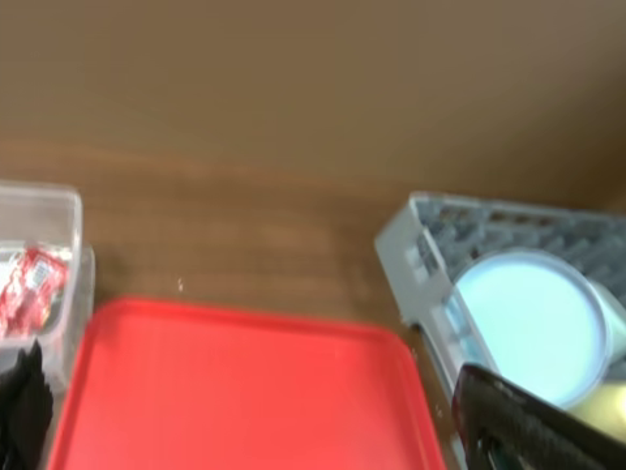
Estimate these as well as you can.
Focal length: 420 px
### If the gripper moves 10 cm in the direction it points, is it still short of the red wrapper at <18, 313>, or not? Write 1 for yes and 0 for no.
1

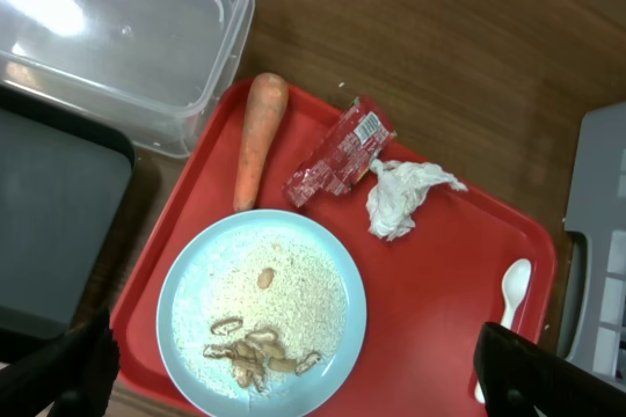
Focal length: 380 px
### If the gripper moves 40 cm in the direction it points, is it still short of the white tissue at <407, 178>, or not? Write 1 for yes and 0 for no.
0

